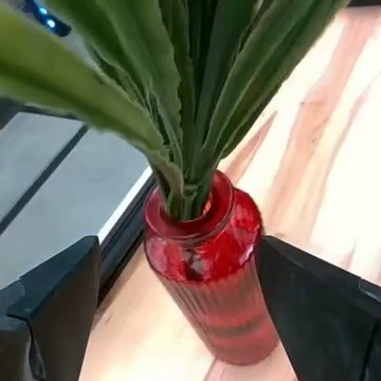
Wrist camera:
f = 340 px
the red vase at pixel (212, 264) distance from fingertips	2.6 cm
